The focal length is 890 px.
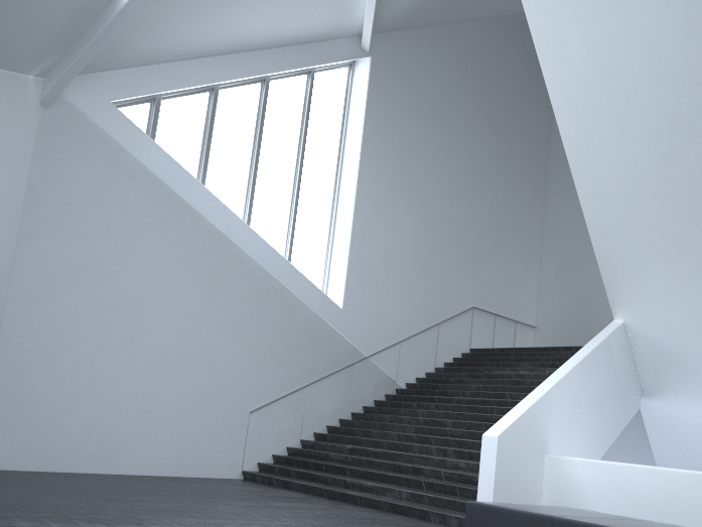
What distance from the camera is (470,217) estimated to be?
23.5 meters

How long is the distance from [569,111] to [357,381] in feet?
27.6

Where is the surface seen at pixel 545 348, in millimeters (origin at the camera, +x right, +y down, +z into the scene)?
(4620, 2010, 21030)

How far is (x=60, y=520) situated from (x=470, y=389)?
1191 centimetres

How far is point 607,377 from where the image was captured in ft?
52.1

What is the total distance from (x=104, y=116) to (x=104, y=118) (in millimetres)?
34

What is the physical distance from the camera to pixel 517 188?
25423mm

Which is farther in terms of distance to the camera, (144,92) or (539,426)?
(144,92)

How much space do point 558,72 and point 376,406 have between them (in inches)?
374

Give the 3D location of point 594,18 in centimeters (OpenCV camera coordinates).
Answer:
(332, -333, 1207)

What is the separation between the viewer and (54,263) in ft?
46.9

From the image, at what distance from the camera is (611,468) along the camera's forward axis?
1208 centimetres

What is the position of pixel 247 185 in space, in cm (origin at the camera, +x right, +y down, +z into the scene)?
(-210, -157, 1823)

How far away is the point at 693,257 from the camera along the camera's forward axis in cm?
1388

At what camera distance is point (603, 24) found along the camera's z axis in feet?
39.4

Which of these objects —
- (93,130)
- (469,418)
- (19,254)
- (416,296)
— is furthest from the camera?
(416,296)

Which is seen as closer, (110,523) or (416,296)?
(110,523)

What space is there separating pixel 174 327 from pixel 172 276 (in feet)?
3.00

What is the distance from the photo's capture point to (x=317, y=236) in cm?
1985

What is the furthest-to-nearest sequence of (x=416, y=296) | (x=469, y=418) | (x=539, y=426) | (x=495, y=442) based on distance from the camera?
(x=416, y=296), (x=469, y=418), (x=539, y=426), (x=495, y=442)

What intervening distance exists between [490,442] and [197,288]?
693 centimetres

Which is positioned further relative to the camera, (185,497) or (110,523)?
(185,497)

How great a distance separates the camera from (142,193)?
1559 cm
